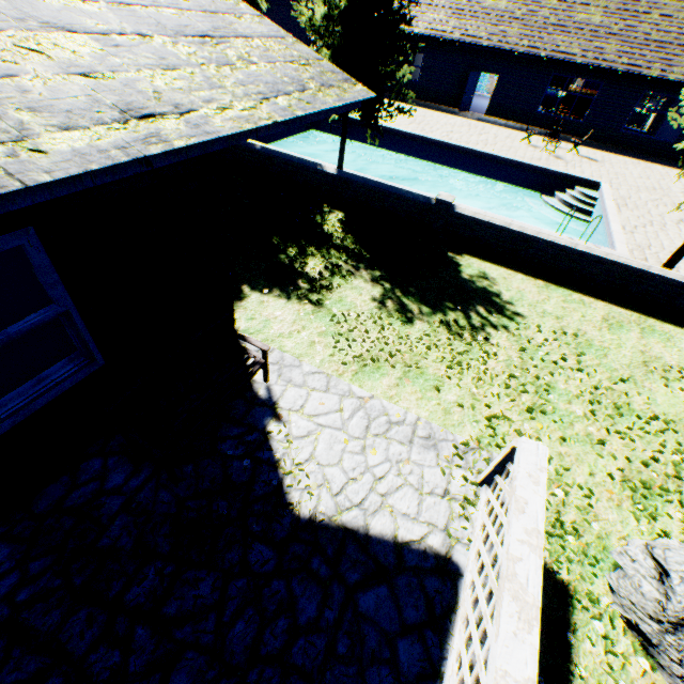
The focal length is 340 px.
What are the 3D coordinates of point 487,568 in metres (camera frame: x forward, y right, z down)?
(3.15, 1.34, 2.08)

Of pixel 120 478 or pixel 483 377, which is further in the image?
pixel 483 377

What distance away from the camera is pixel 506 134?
65.4 feet

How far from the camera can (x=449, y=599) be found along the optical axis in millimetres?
3430

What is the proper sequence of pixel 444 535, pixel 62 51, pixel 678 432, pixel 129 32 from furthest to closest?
pixel 678 432
pixel 444 535
pixel 129 32
pixel 62 51

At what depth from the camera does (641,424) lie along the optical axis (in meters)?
5.38

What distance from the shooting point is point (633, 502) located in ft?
14.5

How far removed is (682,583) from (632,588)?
0.42 meters

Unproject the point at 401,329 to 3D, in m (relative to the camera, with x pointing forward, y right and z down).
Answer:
(6.25, 1.08, -0.22)

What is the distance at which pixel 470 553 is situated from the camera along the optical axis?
3676mm

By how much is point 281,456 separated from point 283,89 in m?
3.77

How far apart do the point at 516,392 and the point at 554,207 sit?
13114 mm

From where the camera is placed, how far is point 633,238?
1084 centimetres

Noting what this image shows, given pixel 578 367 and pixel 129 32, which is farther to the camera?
pixel 578 367

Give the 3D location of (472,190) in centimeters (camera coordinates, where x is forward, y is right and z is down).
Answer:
(1738, 665, -768)

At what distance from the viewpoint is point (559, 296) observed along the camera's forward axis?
25.6 ft

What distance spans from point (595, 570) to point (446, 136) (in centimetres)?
1930

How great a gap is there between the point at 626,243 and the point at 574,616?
11.2 metres

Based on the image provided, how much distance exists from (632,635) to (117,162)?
5.67 meters

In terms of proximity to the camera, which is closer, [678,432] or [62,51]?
[62,51]

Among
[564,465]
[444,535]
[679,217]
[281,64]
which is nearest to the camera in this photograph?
[281,64]

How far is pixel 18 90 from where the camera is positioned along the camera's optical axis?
148 cm

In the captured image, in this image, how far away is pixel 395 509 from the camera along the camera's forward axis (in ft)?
13.1
